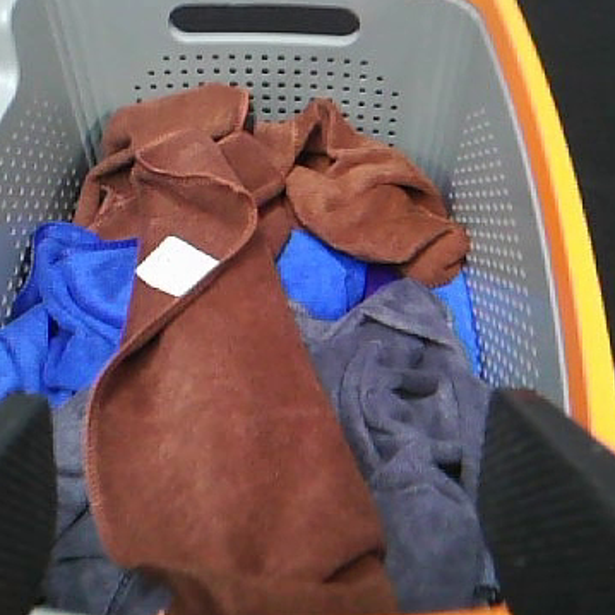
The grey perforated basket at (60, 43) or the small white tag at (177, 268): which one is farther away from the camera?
The grey perforated basket is deeper.

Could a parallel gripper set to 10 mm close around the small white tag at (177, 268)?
nope

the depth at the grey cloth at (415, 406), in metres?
I'd say 0.39 m.

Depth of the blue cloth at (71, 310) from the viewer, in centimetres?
It's 43 cm away.

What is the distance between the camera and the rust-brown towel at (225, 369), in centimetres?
Looks like 37 cm.

